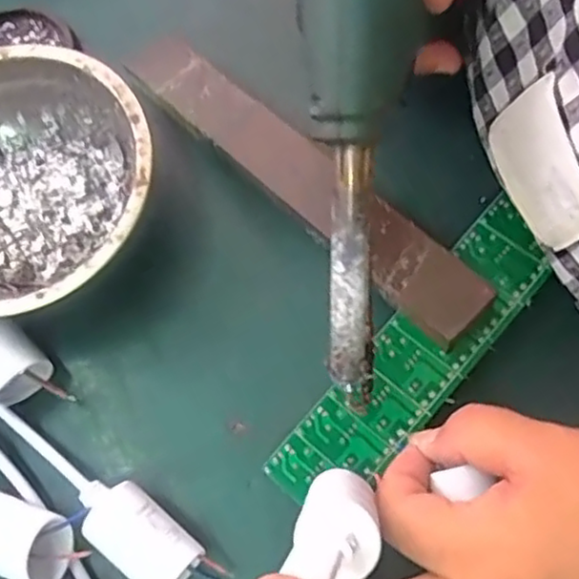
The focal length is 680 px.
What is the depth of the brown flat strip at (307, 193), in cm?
30.4
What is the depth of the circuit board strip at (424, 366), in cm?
28.3
